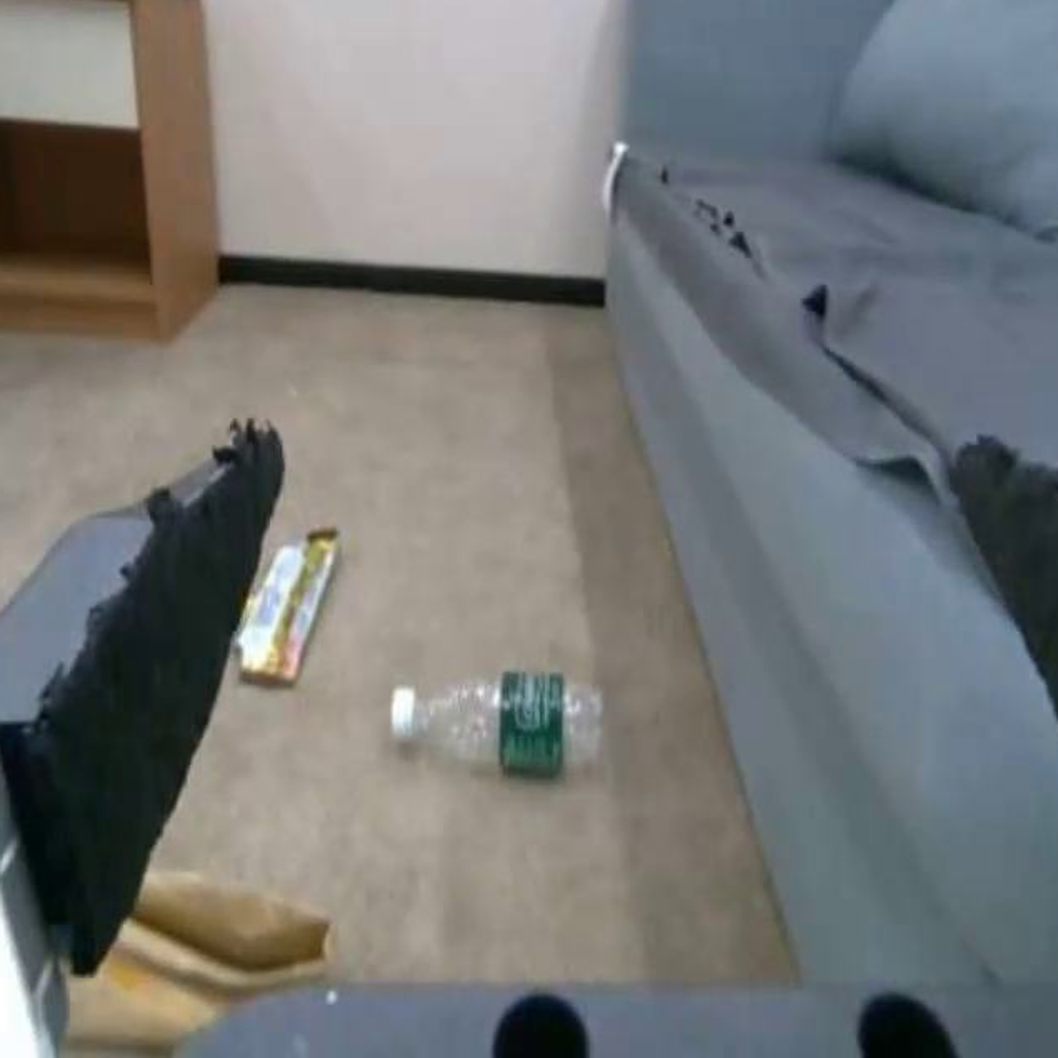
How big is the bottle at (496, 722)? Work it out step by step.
Real size ≈ 18.5 cm
Endpoints: (391, 717), (599, 728)
Size in pixels = √((599 - 391)² + (728 - 717)²) = 208 px
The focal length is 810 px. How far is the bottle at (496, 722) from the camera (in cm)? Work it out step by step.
Distance from the camera = focal length × real size / size in pixels = 810 × 18.5 / 208 = 72.0 cm
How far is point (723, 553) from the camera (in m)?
0.71
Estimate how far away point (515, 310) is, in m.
1.70
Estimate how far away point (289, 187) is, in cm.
166.1
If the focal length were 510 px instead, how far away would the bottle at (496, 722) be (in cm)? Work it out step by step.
Distance from the camera = focal length × real size / size in pixels = 510 × 18.5 / 208 = 45.4 cm
